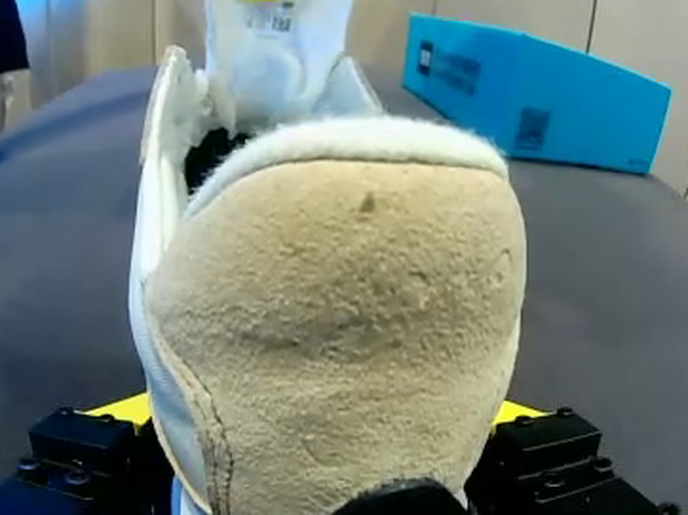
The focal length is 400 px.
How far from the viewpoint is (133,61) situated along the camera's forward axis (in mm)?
1603

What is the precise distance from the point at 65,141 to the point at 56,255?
0.805ft

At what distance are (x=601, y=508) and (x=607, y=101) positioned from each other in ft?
1.635

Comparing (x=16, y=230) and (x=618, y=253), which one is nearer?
(x=16, y=230)

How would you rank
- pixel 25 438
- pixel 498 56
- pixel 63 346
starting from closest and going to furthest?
pixel 25 438
pixel 63 346
pixel 498 56

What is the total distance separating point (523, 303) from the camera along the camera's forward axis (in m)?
0.212

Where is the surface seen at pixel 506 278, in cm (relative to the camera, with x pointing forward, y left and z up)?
(6.1, -2.6, -0.3)

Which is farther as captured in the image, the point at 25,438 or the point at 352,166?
the point at 25,438

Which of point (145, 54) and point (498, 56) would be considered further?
point (145, 54)

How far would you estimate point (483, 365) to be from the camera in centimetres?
6.4

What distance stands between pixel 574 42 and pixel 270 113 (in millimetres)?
2050

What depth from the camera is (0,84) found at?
0.883m

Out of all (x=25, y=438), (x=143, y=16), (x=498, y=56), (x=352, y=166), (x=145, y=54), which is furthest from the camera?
(x=145, y=54)

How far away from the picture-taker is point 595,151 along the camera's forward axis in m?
0.430

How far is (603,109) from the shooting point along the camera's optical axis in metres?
0.396

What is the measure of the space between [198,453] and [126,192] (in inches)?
10.44

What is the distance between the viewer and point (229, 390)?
0.057 meters

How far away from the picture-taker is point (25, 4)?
3.795 ft

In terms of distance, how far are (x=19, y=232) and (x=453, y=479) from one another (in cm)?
29.4

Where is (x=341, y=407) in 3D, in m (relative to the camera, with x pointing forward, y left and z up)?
(0.057, 0.000, -0.022)

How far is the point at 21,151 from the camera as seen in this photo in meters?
0.334

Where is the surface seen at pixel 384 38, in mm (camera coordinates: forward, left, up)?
(1604, -197, 978)

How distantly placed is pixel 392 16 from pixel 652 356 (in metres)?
1.778
